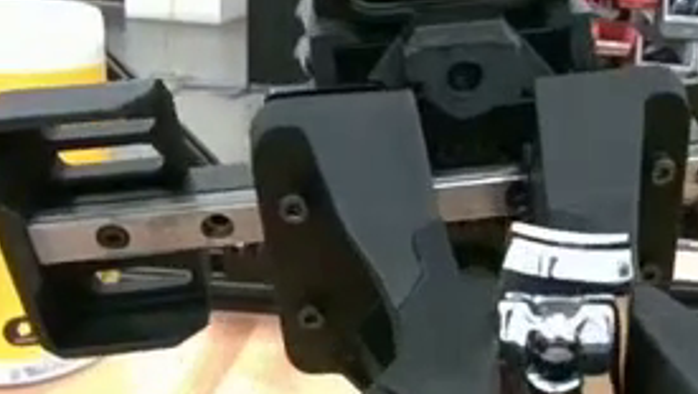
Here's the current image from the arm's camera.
(1) From where this photo was taken, how far away is the spot at pixel x=691, y=92 in centimeters?
Solution: 17.5
(2) Distance from the spot at pixel x=427, y=268 to the small toiletry at x=549, y=331 in centimeters?
Solution: 4.2
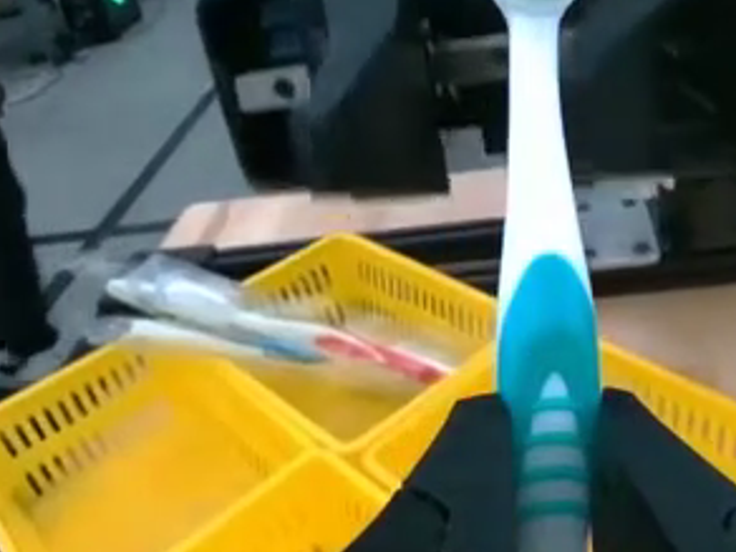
(3) From where this photo was taken, how far away is the spot at pixel x=311, y=268 in centimeters?
Solution: 46.9
(4) Distance from the white-and-blue plastic toothbrush at x=535, y=195 to the spot at pixel x=505, y=321 in centimeters?
Solution: 1.6
